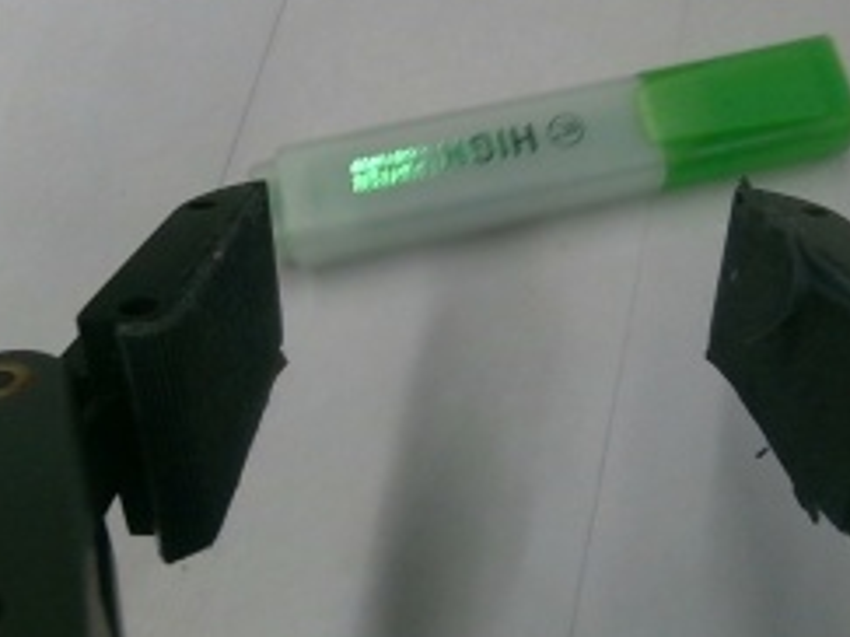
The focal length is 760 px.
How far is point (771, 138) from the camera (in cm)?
14.9
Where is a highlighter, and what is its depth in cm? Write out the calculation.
Pixel: (564, 152)
Edge pixels: (549, 93), (574, 209)
Span in the image = √((574 − 549)² + (209 − 93)²) = 119 px
True span ≈ 2.5 cm
Distance = focal length × true span ÷ span in the image = 760 × 2.5 ÷ 119 = 16.0 cm
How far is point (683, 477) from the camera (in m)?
0.140
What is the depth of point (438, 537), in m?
0.142
